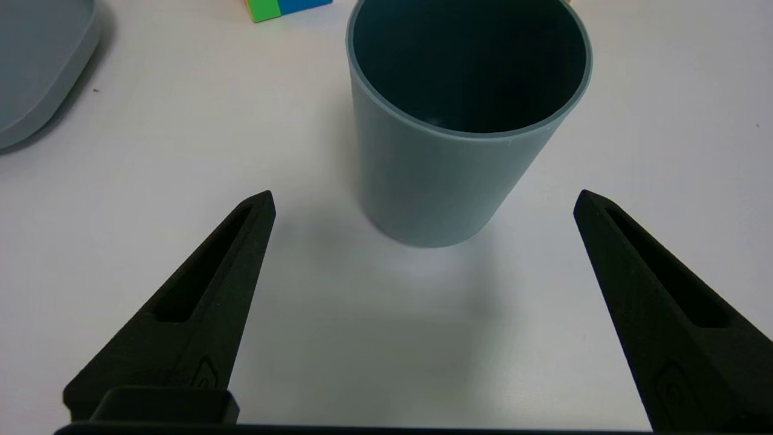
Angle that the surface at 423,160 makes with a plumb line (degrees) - 2°
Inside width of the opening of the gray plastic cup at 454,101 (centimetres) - 6 centimeters
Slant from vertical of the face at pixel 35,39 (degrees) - 85°
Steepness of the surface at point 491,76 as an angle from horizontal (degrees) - 89°
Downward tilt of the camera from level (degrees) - 66°
